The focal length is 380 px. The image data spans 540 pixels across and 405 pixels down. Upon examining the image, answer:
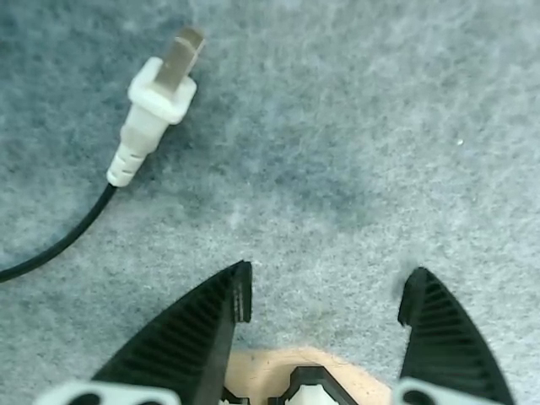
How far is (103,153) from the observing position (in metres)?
0.125

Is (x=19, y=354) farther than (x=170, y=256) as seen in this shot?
Yes

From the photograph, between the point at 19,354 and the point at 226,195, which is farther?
the point at 19,354

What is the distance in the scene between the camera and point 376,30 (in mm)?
103

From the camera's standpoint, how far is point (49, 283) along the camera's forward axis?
0.154 meters

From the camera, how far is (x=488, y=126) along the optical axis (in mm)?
115

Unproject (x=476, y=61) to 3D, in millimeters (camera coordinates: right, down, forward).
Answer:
(55, -39, 106)

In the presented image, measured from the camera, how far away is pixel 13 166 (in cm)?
12.9

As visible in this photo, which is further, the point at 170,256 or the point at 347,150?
the point at 170,256

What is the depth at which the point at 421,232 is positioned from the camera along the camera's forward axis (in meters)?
0.135

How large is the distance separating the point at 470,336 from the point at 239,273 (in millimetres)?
65

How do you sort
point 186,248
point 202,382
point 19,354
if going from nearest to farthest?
point 202,382 → point 186,248 → point 19,354

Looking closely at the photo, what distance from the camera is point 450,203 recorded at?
128 millimetres

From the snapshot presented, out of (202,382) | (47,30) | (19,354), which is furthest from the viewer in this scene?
(19,354)

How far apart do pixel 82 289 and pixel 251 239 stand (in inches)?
2.94

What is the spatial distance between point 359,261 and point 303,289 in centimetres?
2.5

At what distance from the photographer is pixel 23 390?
0.190m

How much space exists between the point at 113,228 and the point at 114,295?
34mm

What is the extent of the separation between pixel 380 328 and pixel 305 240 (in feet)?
0.176

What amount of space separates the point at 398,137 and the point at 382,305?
2.76 inches

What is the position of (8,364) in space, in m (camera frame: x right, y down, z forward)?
(-0.129, 0.077, 0.180)

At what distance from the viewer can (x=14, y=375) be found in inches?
7.26

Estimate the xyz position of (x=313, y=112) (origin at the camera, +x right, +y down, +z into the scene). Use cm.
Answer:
(1.0, -2.7, 11.5)
